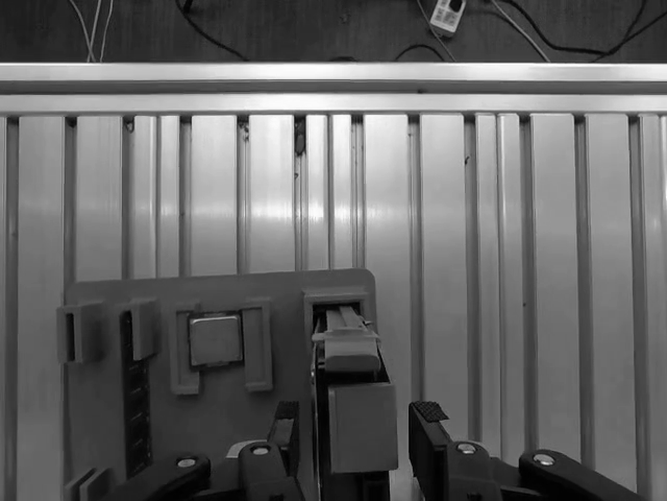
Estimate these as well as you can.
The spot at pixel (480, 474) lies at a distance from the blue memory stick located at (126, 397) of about 22.2 cm.
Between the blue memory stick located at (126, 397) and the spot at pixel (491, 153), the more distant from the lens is the spot at pixel (491, 153).
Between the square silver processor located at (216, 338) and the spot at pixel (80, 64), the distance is 21.4 cm.
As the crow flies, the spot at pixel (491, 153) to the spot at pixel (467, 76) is 5.7 cm.
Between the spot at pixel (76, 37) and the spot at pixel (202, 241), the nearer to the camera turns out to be the spot at pixel (202, 241).
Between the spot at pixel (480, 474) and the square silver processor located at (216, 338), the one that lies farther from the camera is the square silver processor located at (216, 338).
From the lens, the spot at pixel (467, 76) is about 29.1 cm away.
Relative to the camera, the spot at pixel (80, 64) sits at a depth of 28.7 cm.
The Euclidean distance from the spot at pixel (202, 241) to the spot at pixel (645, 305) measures 31.6 cm.
